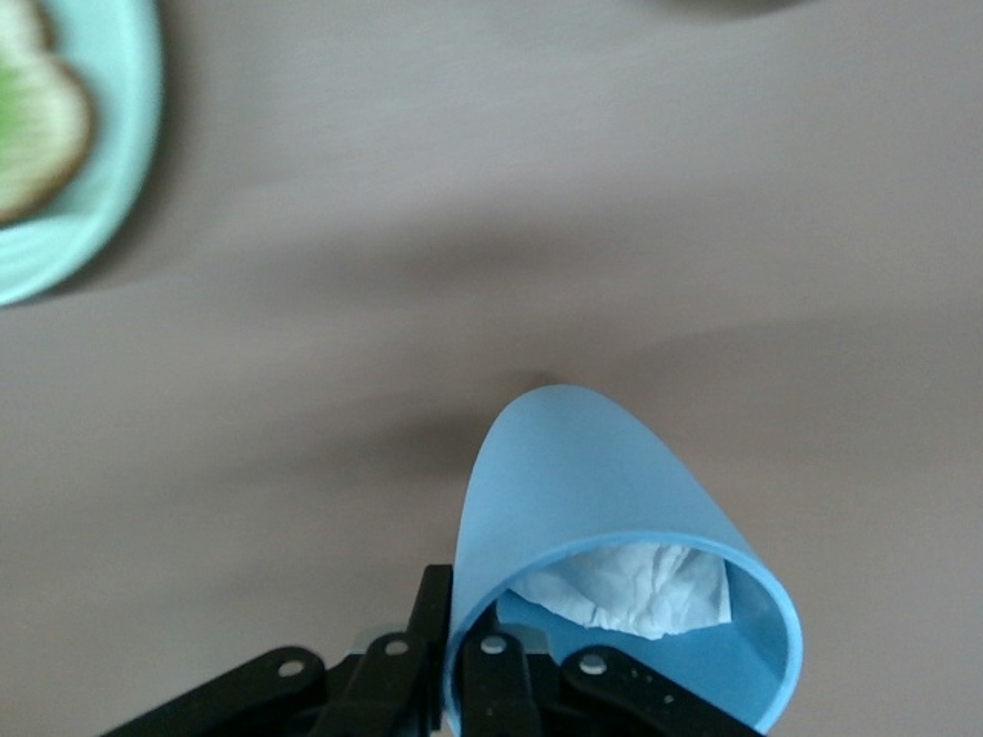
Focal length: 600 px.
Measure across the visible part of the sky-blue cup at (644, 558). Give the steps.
Physical size ≈ 6.6 cm
Opposite edges: (454, 559), (757, 558)
Size in the image = √((757 − 454)² + (559 − 558)²) = 303 px
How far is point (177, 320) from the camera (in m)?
0.249
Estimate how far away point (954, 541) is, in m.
0.299
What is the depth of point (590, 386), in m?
0.264
